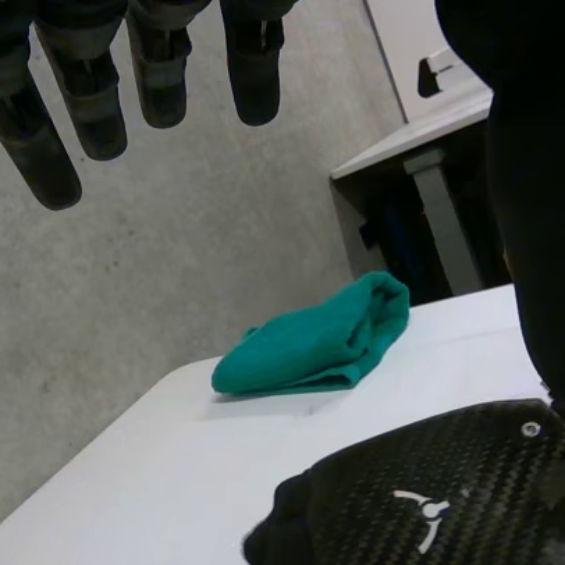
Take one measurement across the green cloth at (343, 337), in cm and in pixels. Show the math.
Real size ≈ 25.8 cm
Edges: (224, 395), (409, 306)
Size in the image = √((409 - 224)² + (395 - 306)²) = 205 px
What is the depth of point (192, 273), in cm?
108.1
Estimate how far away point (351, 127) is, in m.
1.98
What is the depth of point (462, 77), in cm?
183.2
